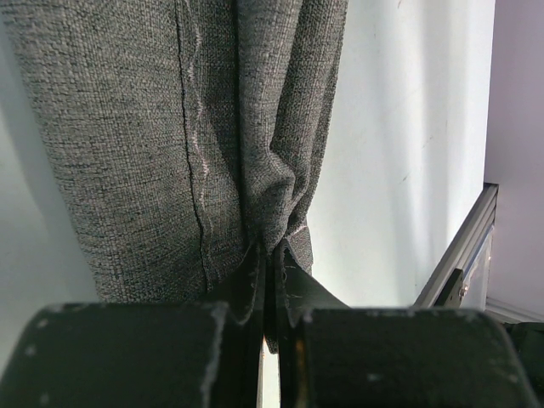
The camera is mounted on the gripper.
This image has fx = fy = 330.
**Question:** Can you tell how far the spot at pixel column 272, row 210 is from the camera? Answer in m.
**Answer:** 0.136 meters

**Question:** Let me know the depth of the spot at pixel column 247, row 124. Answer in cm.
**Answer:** 12.8 centimeters

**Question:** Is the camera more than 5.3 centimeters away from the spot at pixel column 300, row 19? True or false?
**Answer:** True

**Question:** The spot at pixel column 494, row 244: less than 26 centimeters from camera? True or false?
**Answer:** False

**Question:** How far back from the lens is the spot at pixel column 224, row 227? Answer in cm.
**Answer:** 13.7 centimeters

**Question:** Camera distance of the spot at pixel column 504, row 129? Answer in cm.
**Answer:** 51.9 centimeters

